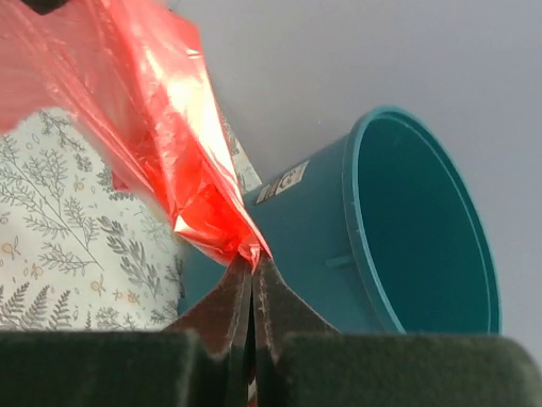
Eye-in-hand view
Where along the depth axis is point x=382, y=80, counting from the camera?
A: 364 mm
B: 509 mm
B: 509 mm
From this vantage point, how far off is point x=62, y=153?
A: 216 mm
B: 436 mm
B: 436 mm
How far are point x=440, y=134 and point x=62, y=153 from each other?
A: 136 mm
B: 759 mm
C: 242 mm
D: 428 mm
D: 428 mm
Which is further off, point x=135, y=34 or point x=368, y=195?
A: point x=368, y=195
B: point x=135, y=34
A: point x=368, y=195
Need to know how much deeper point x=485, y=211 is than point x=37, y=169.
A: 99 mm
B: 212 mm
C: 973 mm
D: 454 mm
A: 99 mm
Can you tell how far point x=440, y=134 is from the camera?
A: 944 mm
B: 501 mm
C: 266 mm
B: 501 mm
